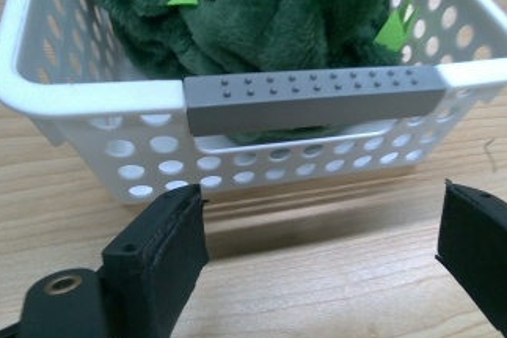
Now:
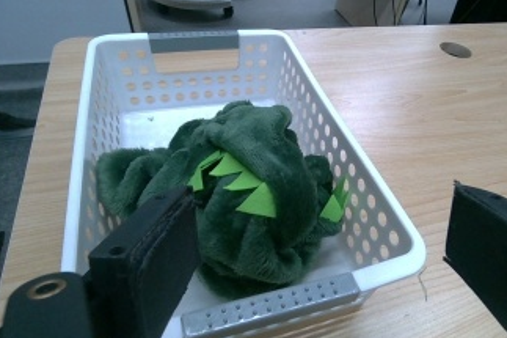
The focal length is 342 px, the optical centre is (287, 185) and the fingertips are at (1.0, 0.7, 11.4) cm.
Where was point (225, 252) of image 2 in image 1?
[250, 34]
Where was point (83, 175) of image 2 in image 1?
out of view
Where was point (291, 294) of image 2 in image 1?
[349, 76]
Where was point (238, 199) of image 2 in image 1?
out of view
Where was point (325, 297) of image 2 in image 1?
[400, 88]
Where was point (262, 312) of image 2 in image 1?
[307, 90]
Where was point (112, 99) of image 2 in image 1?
out of view
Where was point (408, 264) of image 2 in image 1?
out of view
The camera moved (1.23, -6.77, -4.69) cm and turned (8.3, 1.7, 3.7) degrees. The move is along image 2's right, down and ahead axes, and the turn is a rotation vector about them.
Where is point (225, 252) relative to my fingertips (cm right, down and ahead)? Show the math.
Same point in image 1: (250, 34)
Lens distortion: small
With the camera's turn undone = (250, 34) rotated by (-8.3, -1.7, -3.7) degrees = (234, 92)
Shift in y = 92 − 252 = -160 px
Pixels from centre = 92 − 185 = -93 px
Depth = (focal length × move down − pixels from centre × move ahead) ÷ shift = (342 × (-6.77) − (-93) × (-4.69)) ÷ (-160) = (-2315.34 − 436.17) ÷ (-160) = -2751.51 ÷ (-160) = 17.2 cm
Right of the camera = (x − centre x) × depth ÷ focal length = (225 − 287) × 17.2 ÷ 342 = -3.1 cm
Down from the camera = (y − centre y) × depth ÷ focal length = (252 − 185) × 17.2 ÷ 342 = 3.4 cm
From the fingertips = (right, down, depth) − fingertips = (-3.1, 3.4, 17.2) − (1.0, 0.7, 11.4) = (-4.1, 2.7, 5.8) cm
Is that point where the fingertips would close? no
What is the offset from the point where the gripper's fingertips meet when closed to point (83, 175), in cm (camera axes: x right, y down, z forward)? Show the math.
Same point in image 1: out of view, so can't triangulate
Depth by eye ≈ 18.6 cm
Right of the camera = (x − centre x) × depth ÷ focal length = (83 − 287) × 18.6 ÷ 342 = -11.1 cm
Down from the camera = (y − centre y) × depth ÷ focal length = (175 − 185) × 18.6 ÷ 342 = -0.5 cm
From the fingertips = (right, down, depth) − fingertips = (-11.1, -0.5, 18.6) − (1.0, 0.7, 11.4) = (-12.1, -1.2, 7.2) cm
Is that point where the fingertips would close? no
